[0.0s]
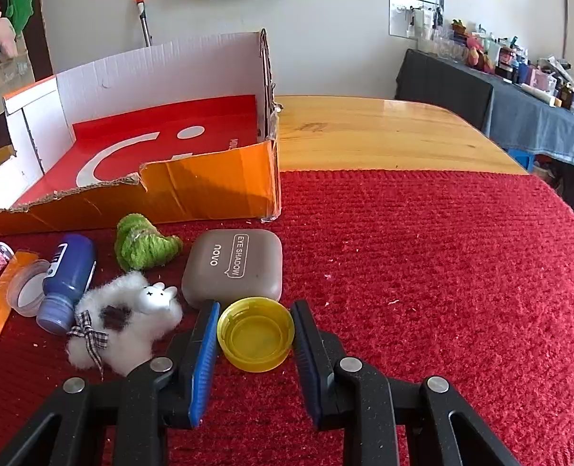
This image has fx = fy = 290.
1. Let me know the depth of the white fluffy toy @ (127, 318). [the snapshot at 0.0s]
11.3 cm.
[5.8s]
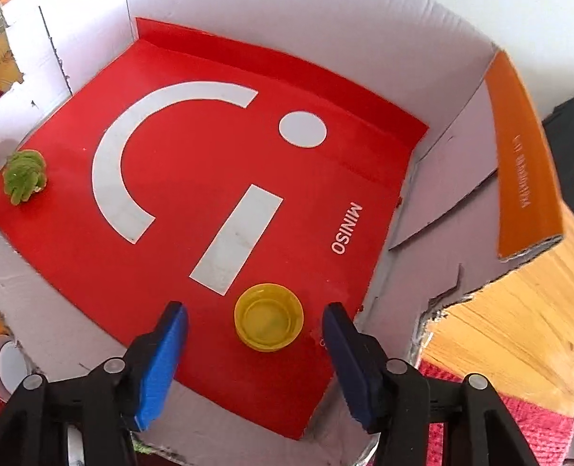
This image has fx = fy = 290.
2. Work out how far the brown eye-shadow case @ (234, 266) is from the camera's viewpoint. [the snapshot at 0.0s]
13.3 cm.
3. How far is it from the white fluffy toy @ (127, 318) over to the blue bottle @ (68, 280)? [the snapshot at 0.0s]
4.3 cm.
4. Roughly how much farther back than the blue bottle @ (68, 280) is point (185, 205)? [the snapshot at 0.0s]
4.9 cm.
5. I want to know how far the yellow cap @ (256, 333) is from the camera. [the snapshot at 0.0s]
10.6 cm.
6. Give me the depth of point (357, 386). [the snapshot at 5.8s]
7.8 cm.
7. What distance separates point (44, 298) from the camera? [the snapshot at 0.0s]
10.8 cm.
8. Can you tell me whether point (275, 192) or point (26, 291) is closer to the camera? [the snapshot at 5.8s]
Point (26, 291).
